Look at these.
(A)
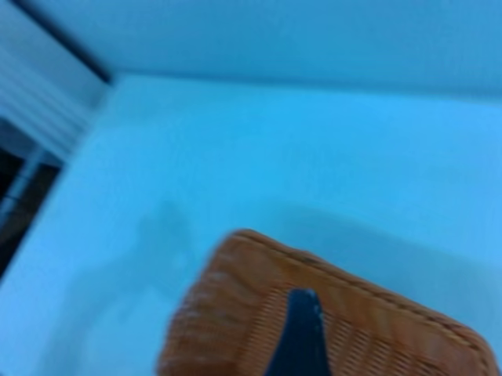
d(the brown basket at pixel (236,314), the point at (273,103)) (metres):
0.362
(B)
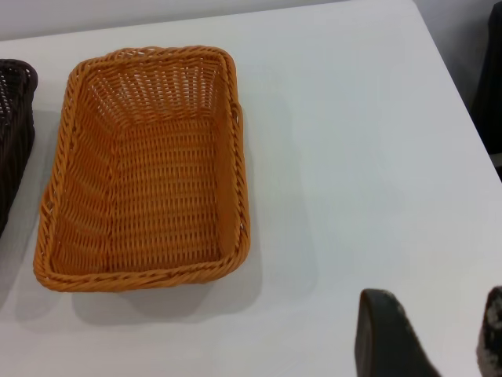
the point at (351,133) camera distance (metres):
0.590
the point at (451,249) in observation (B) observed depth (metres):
0.498
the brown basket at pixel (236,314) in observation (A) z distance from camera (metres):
0.579
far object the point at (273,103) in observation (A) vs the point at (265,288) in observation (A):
point at (273,103) in observation (A)
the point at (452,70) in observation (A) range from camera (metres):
0.609
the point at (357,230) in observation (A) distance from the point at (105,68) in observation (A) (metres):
0.675
